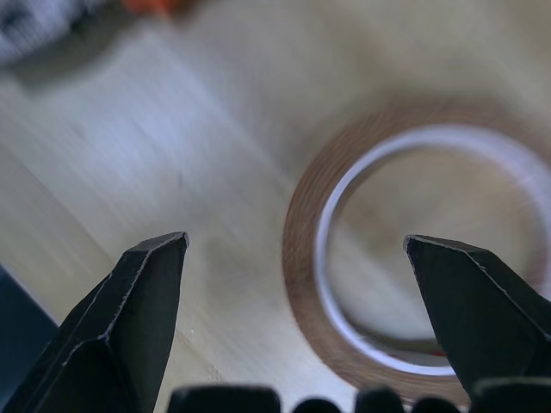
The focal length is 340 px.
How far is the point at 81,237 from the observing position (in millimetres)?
126

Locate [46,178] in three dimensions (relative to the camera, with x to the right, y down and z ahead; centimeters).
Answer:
(-8.5, -1.0, 12.6)

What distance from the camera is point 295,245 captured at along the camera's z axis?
0.398 ft

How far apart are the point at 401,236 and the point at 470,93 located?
5.7 cm

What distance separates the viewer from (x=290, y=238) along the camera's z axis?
12.1cm

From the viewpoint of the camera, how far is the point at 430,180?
12.0 cm

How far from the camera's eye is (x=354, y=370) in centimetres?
11.8

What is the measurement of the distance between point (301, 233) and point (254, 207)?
1.9 centimetres

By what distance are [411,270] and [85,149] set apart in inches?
5.03

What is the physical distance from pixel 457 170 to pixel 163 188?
0.348 feet

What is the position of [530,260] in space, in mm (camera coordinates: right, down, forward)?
(93, 20, 121)

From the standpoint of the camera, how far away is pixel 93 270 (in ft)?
0.411

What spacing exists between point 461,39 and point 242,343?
13.5cm

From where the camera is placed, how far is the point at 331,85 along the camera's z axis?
12.2 centimetres

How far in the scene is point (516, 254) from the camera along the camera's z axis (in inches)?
4.75

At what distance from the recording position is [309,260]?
0.397ft

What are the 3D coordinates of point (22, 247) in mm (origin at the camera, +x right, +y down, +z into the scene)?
(-93, 16, 124)
